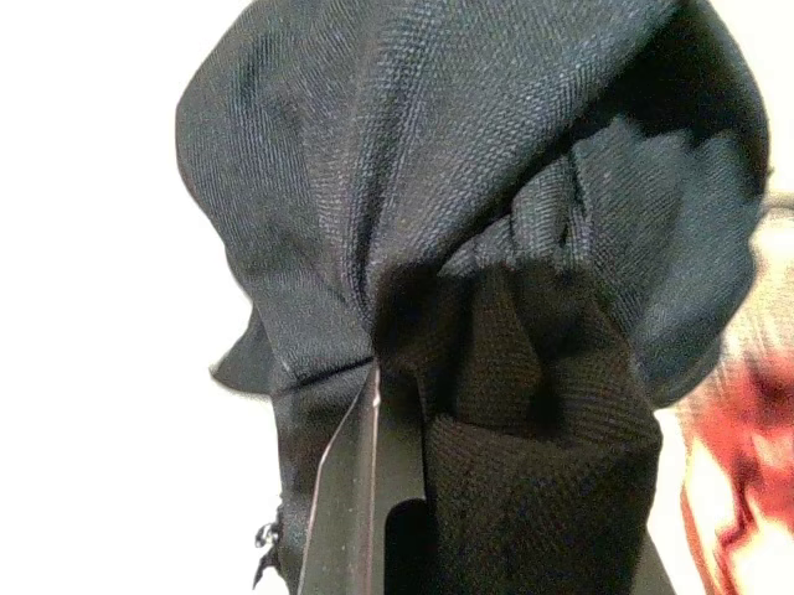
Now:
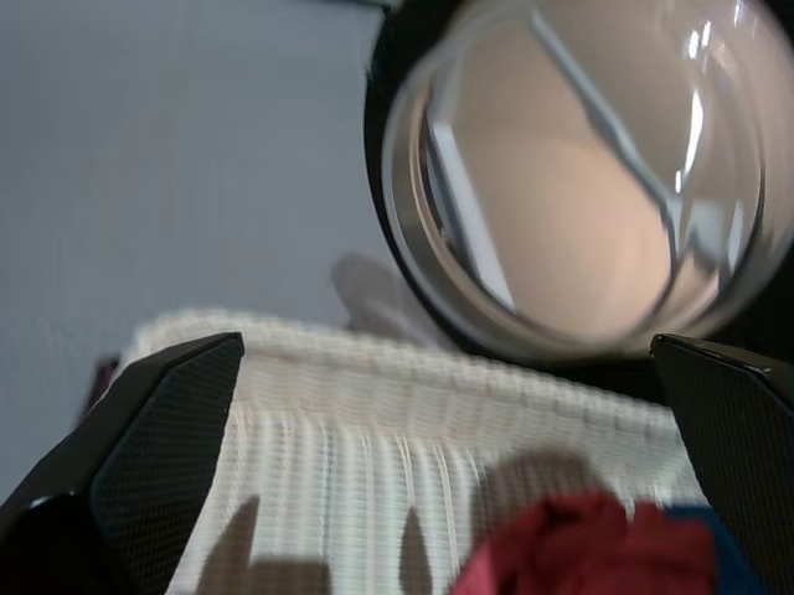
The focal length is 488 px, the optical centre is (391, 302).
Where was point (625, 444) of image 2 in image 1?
out of view
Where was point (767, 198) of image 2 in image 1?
out of view
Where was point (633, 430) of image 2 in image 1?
out of view
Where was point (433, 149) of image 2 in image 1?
out of view
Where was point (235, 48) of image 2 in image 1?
out of view
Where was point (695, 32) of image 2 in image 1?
out of view
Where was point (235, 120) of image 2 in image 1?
out of view
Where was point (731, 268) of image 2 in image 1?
out of view
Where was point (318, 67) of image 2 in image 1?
out of view
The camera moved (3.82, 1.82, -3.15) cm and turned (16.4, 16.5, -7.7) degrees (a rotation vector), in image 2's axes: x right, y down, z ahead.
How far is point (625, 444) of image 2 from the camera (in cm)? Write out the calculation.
In image 1: out of view, so can't triangulate
Estimated depth ~ 31.3 cm
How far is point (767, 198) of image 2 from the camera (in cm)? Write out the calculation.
In image 1: out of view, so can't triangulate
Estimated depth ~ 26.6 cm
